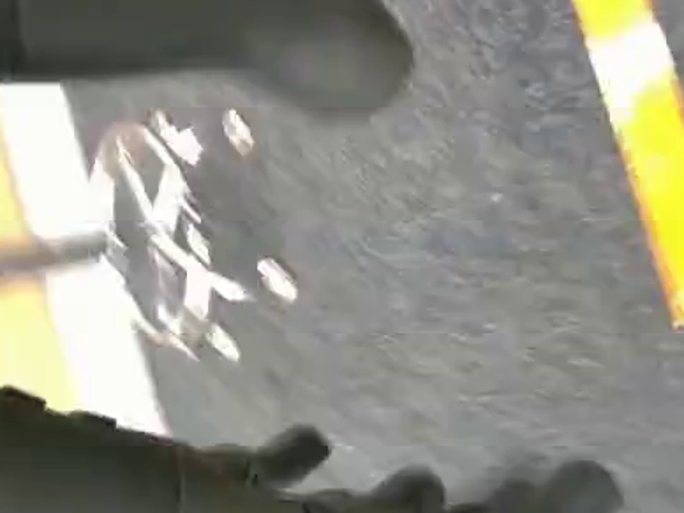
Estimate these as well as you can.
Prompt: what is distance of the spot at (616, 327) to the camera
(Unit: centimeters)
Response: 60.7 cm from the camera.

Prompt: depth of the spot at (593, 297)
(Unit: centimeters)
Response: Somewhere near 62.2 cm.

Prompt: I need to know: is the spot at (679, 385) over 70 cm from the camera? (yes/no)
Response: no

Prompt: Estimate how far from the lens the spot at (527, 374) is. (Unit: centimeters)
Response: 68.4 cm from the camera.

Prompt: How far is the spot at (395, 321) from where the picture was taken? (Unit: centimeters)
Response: The camera is 80.5 cm from the spot at (395, 321).

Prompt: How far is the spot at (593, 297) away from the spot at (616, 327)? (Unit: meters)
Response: They're about 0.032 m apart.

